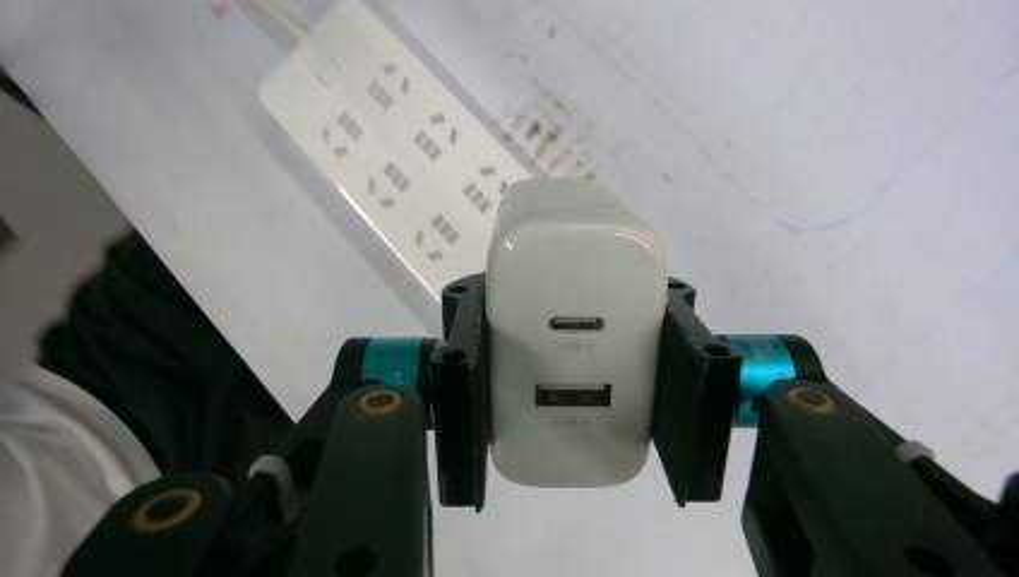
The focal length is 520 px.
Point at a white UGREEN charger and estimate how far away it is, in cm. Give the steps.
Location: (575, 275)
Opposite edges: (491, 332), (659, 332)
Size in pixels = 659 − 491 = 168 px
Actual size ≈ 3.0 cm
Distance = focal length × actual size / size in pixels = 520 × 3.0 / 168 = 9.3 cm
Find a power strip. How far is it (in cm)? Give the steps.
Location: (395, 138)
Opposite edges: (346, 196), (456, 95)
Size in pixels = √((456 − 346)² + (196 − 95)²) = 149 px
Actual size ≈ 8.6 cm
Distance = focal length × actual size / size in pixels = 520 × 8.6 / 149 = 30.0 cm
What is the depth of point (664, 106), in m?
0.30
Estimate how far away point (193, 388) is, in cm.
49.8
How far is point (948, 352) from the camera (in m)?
0.28
